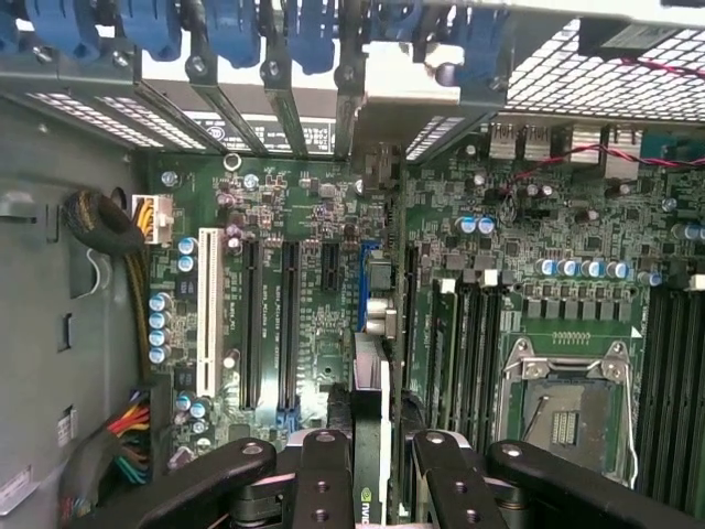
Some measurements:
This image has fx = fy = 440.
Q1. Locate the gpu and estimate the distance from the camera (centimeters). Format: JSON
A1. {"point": [368, 379], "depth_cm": 13}

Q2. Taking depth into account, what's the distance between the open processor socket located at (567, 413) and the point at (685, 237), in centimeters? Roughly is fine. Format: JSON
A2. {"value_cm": 12}

